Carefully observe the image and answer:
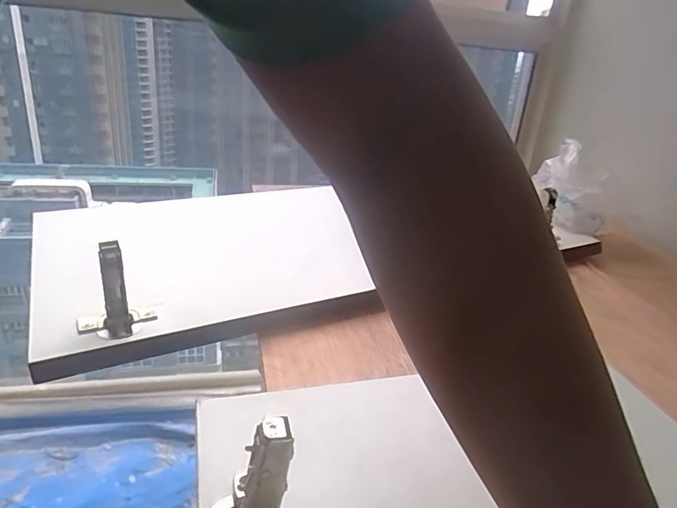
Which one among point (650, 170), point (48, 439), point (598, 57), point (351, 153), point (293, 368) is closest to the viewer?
point (351, 153)

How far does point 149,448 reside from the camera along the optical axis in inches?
42.57

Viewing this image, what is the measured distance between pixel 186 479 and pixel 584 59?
3.928 ft

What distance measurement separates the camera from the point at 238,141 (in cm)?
52.9

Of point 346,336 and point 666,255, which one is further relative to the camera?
point 666,255

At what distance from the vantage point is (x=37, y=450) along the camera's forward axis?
1.049m

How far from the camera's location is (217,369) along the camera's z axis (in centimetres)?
100.0

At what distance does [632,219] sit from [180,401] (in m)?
0.984

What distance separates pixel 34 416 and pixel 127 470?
24.6 cm

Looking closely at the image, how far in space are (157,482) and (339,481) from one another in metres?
0.853

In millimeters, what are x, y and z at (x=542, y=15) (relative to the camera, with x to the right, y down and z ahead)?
(519, -609, 1225)

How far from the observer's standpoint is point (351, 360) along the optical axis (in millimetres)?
425

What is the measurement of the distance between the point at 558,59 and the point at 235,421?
1.168 meters

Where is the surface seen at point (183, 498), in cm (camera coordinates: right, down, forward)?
(-30.0, 47.0, 97.2)

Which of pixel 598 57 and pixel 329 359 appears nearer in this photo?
pixel 329 359

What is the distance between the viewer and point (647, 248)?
71.6 cm

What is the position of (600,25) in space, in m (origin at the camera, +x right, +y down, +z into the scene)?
(0.535, -0.466, 0.980)

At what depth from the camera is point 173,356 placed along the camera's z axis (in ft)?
3.311

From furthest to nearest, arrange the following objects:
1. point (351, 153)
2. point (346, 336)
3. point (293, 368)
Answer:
1. point (346, 336)
2. point (293, 368)
3. point (351, 153)

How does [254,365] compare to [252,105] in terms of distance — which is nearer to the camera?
[252,105]

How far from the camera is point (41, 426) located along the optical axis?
3.534 feet

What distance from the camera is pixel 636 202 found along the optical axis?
0.717 meters

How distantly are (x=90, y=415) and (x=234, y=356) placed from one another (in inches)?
15.30
